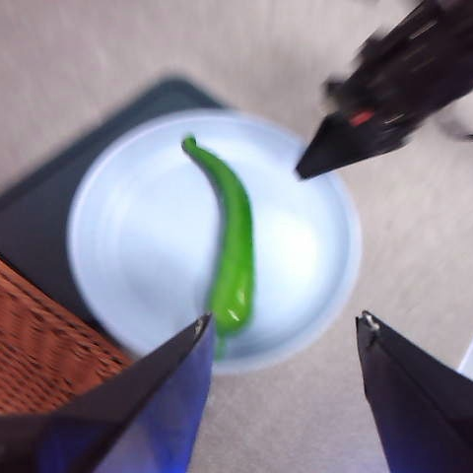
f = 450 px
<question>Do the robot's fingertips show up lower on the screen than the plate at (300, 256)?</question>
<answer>yes</answer>
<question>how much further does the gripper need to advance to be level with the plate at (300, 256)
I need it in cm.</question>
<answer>~28.1 cm</answer>
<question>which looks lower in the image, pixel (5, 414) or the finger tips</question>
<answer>pixel (5, 414)</answer>
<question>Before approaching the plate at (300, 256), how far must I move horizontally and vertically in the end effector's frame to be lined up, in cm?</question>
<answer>right: 1.1 cm; down: 9.3 cm</answer>
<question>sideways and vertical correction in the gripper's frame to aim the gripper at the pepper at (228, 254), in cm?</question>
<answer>left: 4.6 cm; down: 6.1 cm</answer>
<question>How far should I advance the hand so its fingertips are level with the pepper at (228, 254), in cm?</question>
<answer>~20.9 cm</answer>
